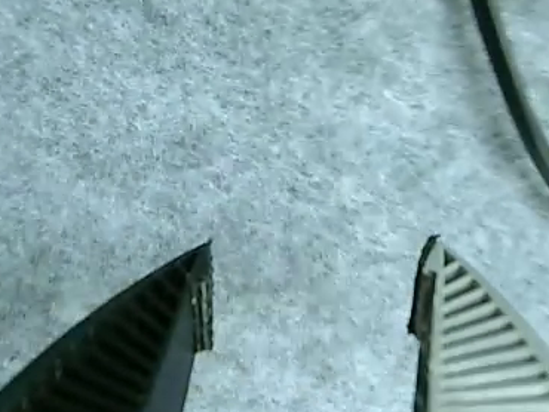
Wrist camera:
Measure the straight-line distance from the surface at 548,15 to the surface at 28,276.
That's roughly 14 centimetres.
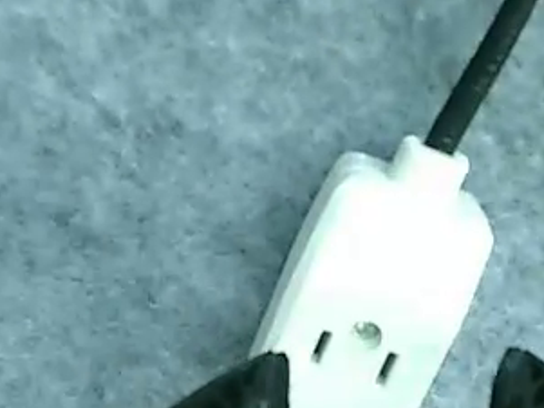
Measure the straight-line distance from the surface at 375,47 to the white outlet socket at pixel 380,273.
That's roughly 4 centimetres.
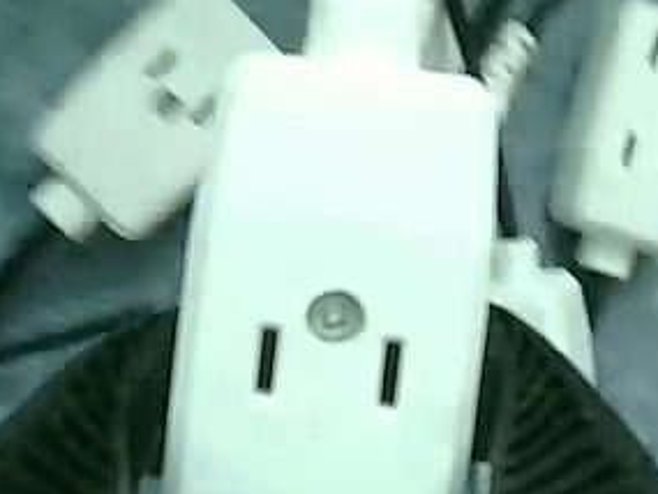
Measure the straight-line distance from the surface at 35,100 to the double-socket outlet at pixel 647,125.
That's roughly 12 centimetres.
